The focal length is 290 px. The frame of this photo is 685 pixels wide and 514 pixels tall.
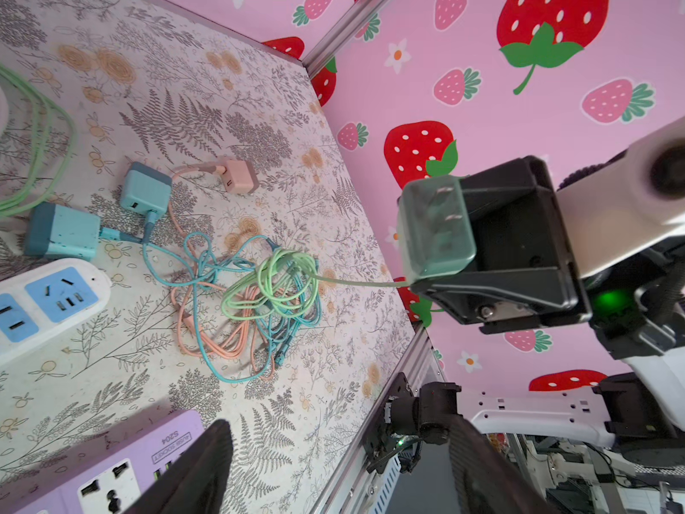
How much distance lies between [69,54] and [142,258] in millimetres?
227

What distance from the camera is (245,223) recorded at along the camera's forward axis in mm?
436

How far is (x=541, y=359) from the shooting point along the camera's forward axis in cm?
66.8

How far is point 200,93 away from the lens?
448 millimetres

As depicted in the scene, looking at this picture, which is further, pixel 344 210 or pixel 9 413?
pixel 344 210

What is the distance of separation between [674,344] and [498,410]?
286 mm

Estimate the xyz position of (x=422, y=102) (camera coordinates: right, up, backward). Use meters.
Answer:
(0.183, 0.330, -0.667)

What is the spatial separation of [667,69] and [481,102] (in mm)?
269

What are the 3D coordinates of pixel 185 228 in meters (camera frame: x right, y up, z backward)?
(-0.196, 0.032, -0.362)

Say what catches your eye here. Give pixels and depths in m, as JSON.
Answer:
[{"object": "pink plug", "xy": [237, 176], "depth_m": 0.420}, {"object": "white power strip", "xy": [19, 306], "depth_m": 0.215}]

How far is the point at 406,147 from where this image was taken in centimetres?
70.9

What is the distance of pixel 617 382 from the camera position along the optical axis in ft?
1.228

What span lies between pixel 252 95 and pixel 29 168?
0.359 meters

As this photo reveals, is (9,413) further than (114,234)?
No

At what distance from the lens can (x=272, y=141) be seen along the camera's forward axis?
1.777 ft

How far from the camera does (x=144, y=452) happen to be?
0.793 feet

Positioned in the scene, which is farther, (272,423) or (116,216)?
(272,423)

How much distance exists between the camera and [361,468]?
0.456 meters
